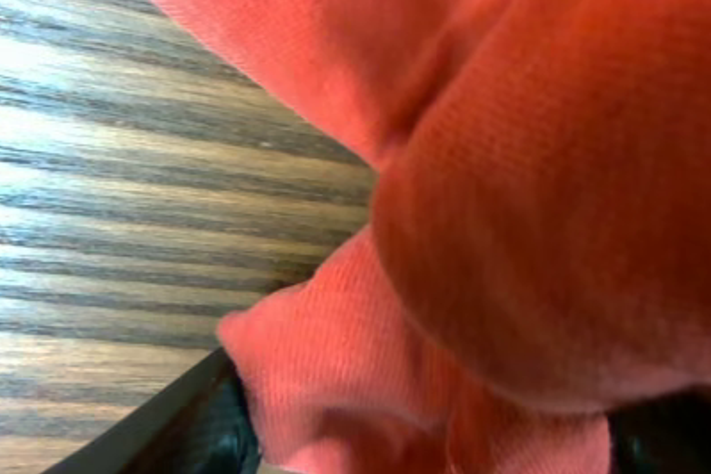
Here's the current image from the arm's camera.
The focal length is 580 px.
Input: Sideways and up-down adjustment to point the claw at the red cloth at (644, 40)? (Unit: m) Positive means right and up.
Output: 0.021, 0.058
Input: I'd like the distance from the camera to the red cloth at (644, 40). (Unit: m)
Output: 0.055
